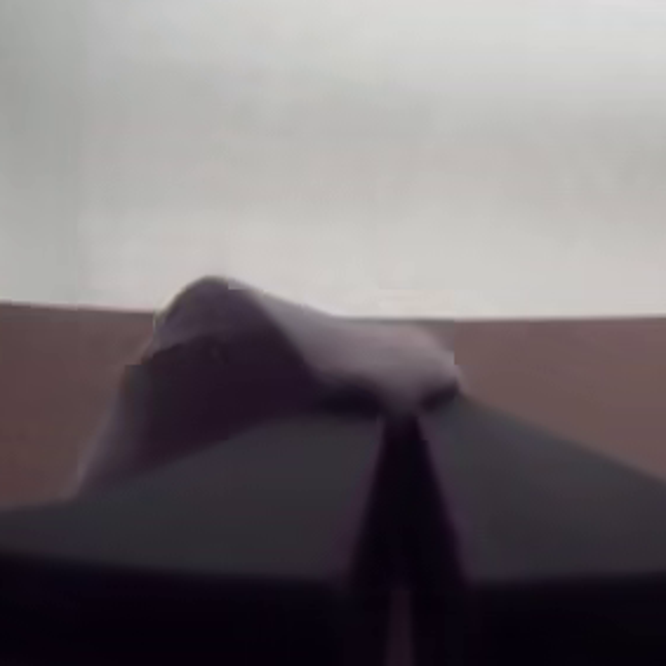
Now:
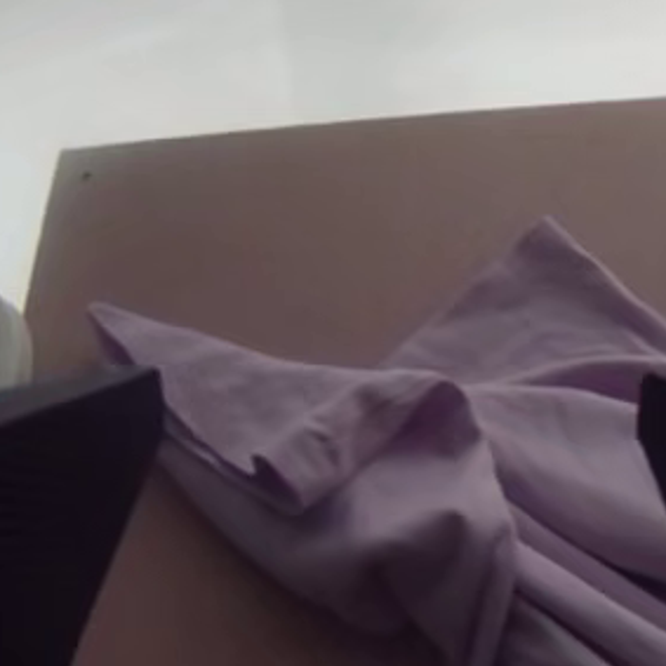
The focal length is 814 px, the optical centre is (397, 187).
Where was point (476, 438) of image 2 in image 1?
hidden
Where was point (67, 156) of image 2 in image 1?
out of view
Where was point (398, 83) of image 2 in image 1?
[82, 266]
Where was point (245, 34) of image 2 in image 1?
out of view
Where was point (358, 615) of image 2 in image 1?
out of view
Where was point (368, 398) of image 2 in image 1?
out of view
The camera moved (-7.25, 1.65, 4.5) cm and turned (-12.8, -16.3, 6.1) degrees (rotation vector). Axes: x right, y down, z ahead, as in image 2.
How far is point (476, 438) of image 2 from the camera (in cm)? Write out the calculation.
Match in image 1: hidden, so can't triangulate
Depth: about 31.5 cm
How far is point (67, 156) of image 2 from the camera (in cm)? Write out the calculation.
Match in image 1: out of view, so can't triangulate
Depth: about 50.3 cm
